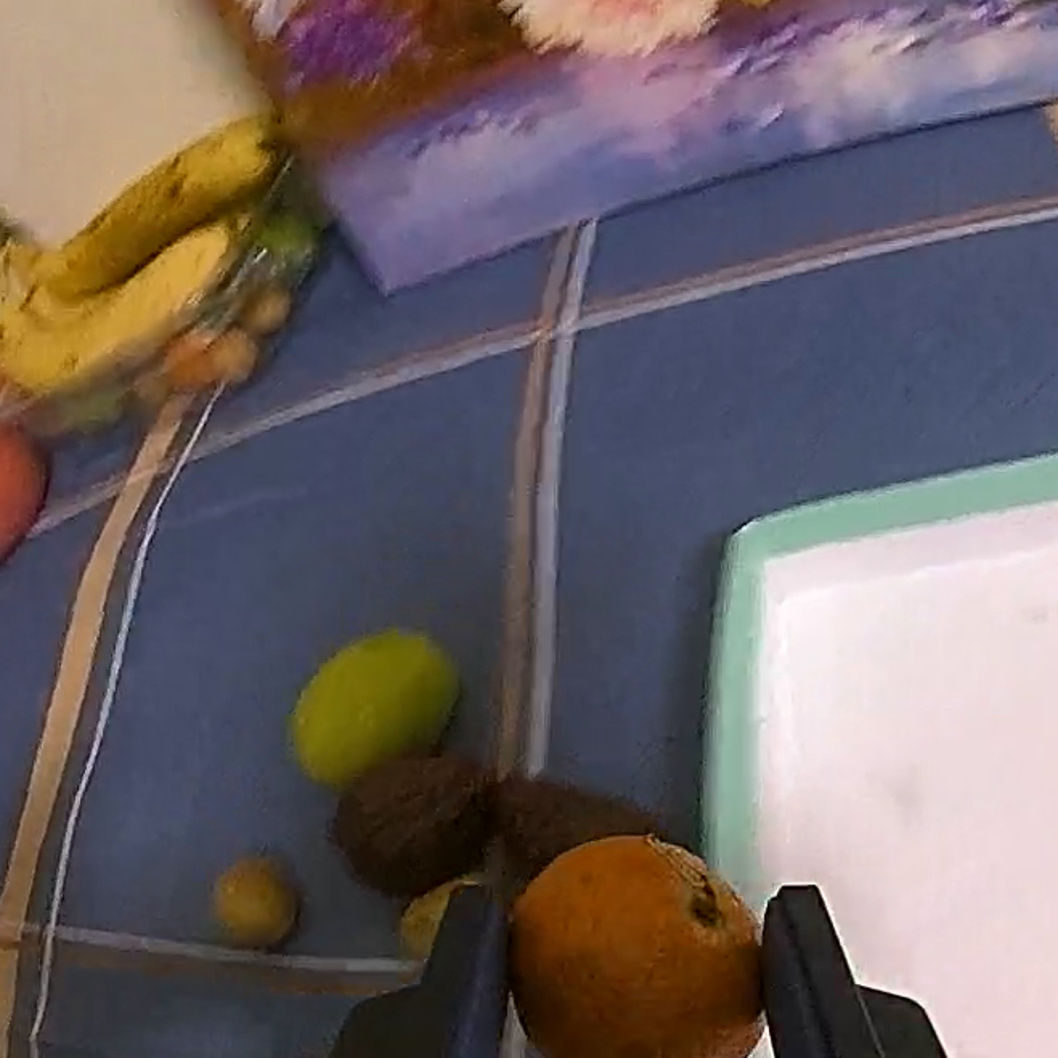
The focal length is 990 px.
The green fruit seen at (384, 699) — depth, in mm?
Close to 259 mm.
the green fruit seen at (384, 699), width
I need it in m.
Something like 0.033 m.
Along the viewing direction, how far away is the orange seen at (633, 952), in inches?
Looks like 4.3 in.
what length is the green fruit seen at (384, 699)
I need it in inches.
It comes to about 2.0 in.
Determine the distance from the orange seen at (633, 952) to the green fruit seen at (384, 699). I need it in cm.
Estimated: 16.4 cm.
